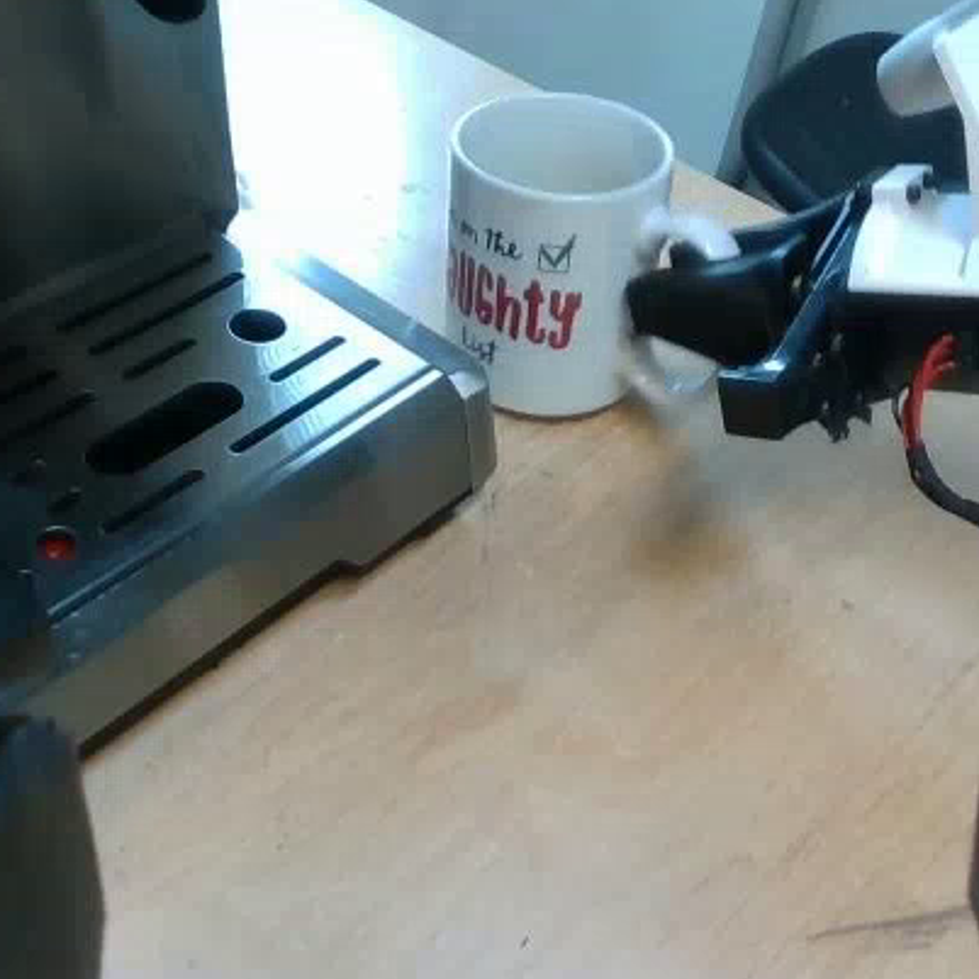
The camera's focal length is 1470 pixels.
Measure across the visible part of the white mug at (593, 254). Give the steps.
True size ~ 11.7 cm
Opposite edges: (593, 98), (593, 410)
Size in pixels = 410 - 98 = 312 px
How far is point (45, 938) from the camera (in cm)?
10.8
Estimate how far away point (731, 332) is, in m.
0.481
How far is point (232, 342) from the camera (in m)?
0.480
